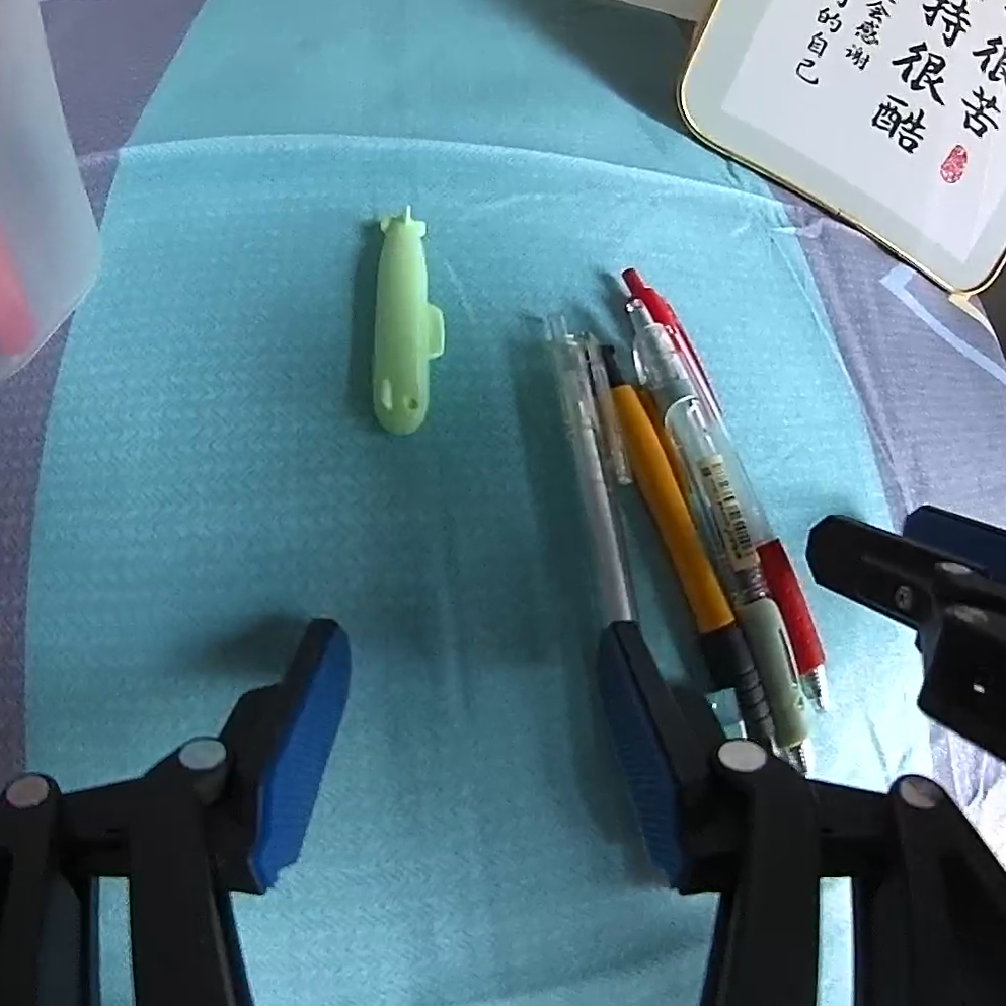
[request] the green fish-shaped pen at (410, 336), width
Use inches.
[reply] My estimate is 0.7 in.
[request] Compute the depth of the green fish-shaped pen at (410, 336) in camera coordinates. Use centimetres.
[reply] Roughly 14.9 cm from the viewpoint.
